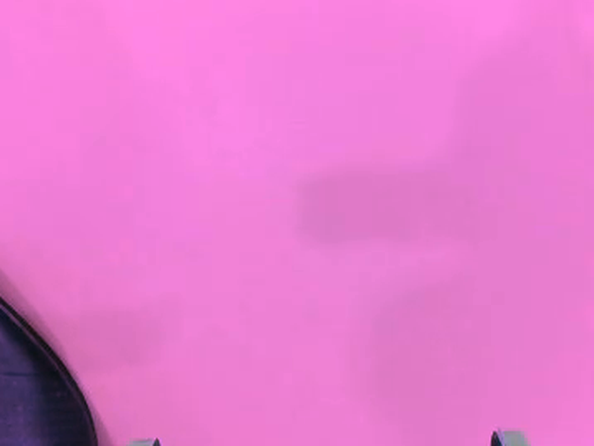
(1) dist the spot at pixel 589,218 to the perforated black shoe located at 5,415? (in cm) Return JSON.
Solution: {"estimate_cm": 32.2}
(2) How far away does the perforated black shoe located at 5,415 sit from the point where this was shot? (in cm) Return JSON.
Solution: {"estimate_cm": 29.2}
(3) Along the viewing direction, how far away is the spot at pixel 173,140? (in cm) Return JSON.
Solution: {"estimate_cm": 28.4}
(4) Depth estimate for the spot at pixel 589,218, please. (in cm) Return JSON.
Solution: {"estimate_cm": 27.2}
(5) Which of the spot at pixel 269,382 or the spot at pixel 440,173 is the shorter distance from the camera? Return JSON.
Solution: {"estimate": "spot at pixel 440,173"}
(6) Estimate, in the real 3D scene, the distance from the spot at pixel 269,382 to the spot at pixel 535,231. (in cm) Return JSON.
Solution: {"estimate_cm": 15.9}
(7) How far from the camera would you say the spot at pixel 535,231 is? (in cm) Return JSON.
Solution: {"estimate_cm": 27.7}
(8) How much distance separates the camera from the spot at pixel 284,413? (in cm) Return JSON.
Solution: {"estimate_cm": 32.2}
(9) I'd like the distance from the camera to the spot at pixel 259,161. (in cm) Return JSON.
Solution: {"estimate_cm": 28.2}
